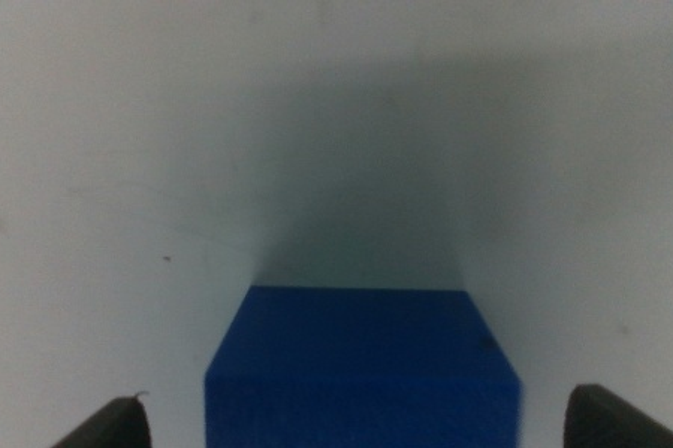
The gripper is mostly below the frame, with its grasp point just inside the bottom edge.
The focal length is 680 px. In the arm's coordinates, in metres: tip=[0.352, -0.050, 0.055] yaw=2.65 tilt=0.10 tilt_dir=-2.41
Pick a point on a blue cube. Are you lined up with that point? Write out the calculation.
Blue cube: at (364, 406)
Where the gripper would land: (357, 445)
Error right in the image ≈ 0.001 m
Error up in the image ≈ 0.012 m
Image right, in the arm's axes = (cos(yaw), sin(yaw)) = (cos(2.65), sin(2.65)) = (-0.882, 0.472)
Image up, in the arm's axes = (-sin(yaw), cos(yaw)) = (-0.472, -0.882)
Move = error right * image right + error up * image up = 0.001 * (-0.882, 0.472) + 0.012 * (-0.472, -0.882) = (-0.007, -0.010) m
Target = tip + move = (0.352, -0.050) + (-0.007, -0.010) = (0.345, -0.060) m
Length of the move = sqrt((-0.007)^2 + (-0.010)^2) = 0.012 m
Lined up (within 0.02 m)? 0.012 < 0.02, so yes
